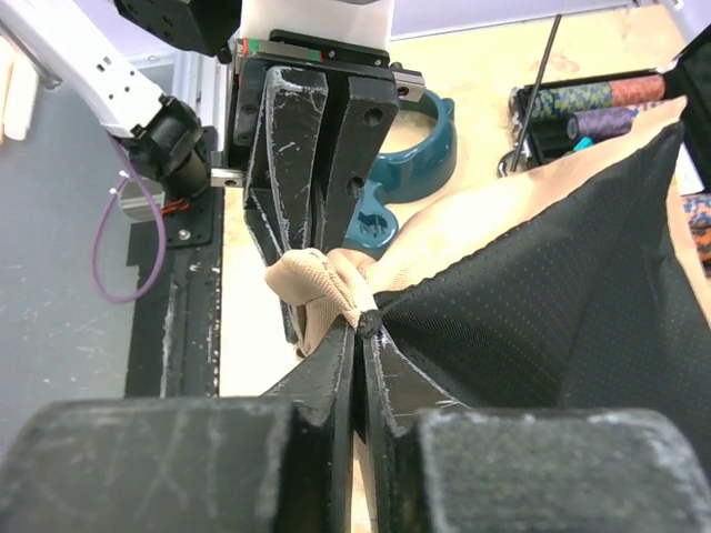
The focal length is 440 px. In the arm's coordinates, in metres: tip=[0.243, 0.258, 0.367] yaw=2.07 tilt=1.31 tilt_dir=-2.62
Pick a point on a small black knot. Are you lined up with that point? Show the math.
Small black knot: at (371, 319)
Where the gripper would land if lowered vertically: (360, 325)
Gap right in the image ~ 0.005 m
Gap up in the image ~ -0.005 m
Image right, in the arm's axes = (cos(yaw), sin(yaw)) = (cos(2.07), sin(2.07)) = (-0.479, 0.878)
Image up, in the arm's axes = (-sin(yaw), cos(yaw)) = (-0.878, -0.479)
Move = gap right * image right + gap up * image up = 0.005 * (-0.479, 0.878) + (-0.005) * (-0.878, -0.479) = (0.002, 0.007) m
Goal = tip + move = (0.243, 0.258) + (0.002, 0.007) = (0.245, 0.265) m
Length of the move = sqrt(0.002**2 + 0.007**2) = 0.007 m
Lined up (within 0.02 m)? 0.007 < 0.02, so yes
